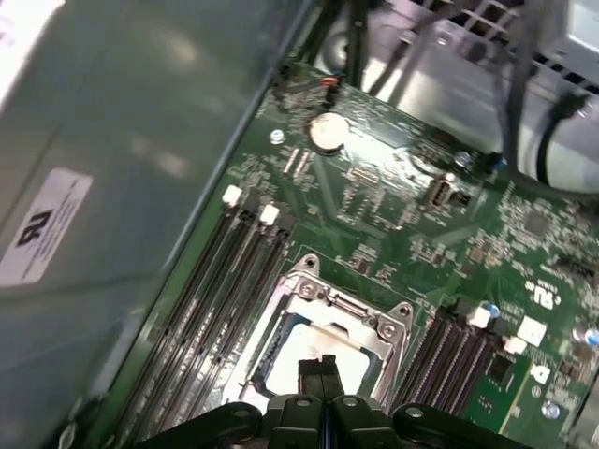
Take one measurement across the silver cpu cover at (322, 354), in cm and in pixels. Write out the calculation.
Actual size ≈ 7.8 cm
Edge pixels: (258, 322), (393, 390)
Apparent size = √((393 − 258)² + (390 − 322)²) = 151 px
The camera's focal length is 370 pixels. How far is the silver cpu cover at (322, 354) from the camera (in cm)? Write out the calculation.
Distance = focal length × actual size / apparent size = 370 × 7.8 / 151 = 19.1 cm
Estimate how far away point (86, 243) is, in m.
0.11
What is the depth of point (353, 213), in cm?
19.8
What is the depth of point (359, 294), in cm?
19.6
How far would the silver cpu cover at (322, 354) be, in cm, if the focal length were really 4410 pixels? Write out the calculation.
Distance = focal length × actual size / apparent size = 4410 × 7.8 / 151 = 227.8 cm
